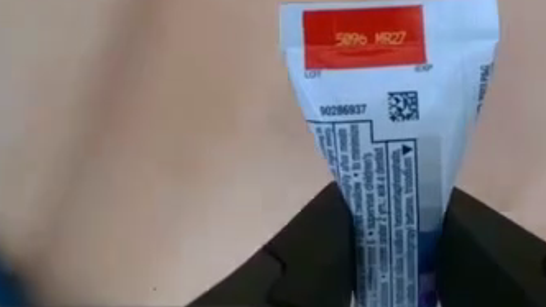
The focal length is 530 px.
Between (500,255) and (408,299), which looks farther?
(408,299)

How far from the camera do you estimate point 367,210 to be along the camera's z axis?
0.088 meters

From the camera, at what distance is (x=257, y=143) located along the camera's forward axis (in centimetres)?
17.5

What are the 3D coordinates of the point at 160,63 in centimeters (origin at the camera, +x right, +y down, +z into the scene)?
(-3.5, -2.9, 17.1)

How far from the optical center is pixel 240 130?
0.572 feet

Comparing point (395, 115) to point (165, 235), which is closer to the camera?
point (395, 115)

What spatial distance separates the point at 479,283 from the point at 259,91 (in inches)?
4.28

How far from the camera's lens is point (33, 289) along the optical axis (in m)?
0.201

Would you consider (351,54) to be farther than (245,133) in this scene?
No

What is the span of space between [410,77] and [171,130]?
11.1 centimetres

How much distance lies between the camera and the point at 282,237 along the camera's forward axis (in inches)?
3.19

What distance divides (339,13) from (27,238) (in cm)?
15.5

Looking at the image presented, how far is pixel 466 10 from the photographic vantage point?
7.9 cm

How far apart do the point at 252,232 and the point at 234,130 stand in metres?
0.036

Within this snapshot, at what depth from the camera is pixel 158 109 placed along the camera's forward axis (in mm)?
176

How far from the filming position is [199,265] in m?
0.191

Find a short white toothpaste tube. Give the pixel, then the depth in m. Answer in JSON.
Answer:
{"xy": [388, 128], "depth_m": 0.082}

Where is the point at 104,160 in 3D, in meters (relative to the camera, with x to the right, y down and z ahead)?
(-0.054, 0.002, 0.184)
